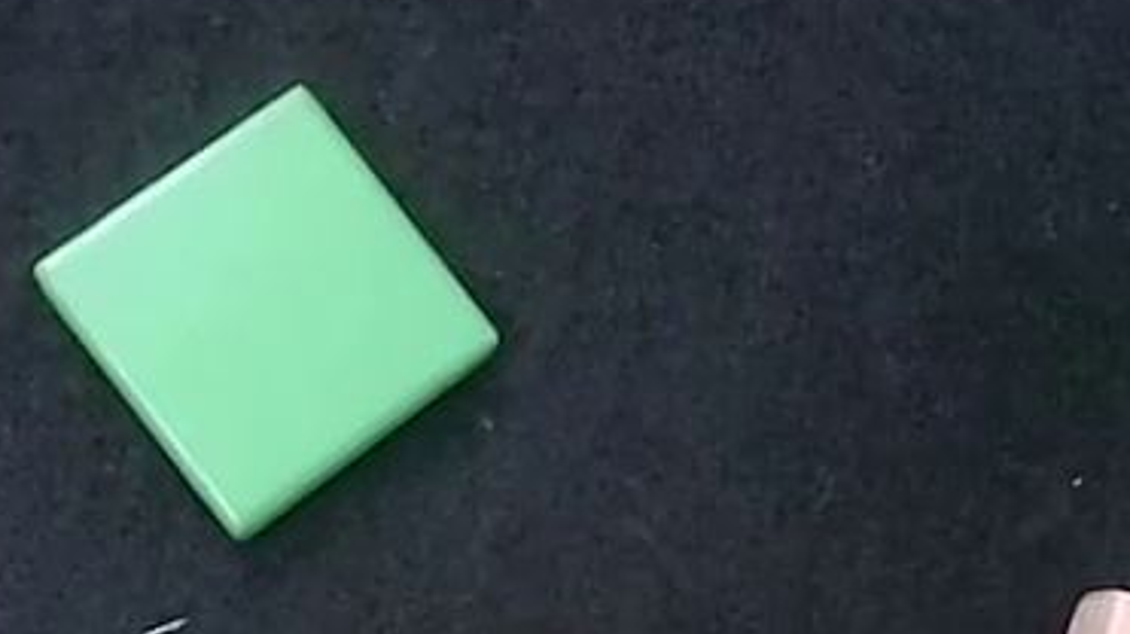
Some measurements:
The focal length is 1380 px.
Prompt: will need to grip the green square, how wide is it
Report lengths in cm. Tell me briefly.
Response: Somewhere near 3.5 cm.

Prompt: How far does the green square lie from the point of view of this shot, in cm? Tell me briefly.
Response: About 14.4 cm from the camera.

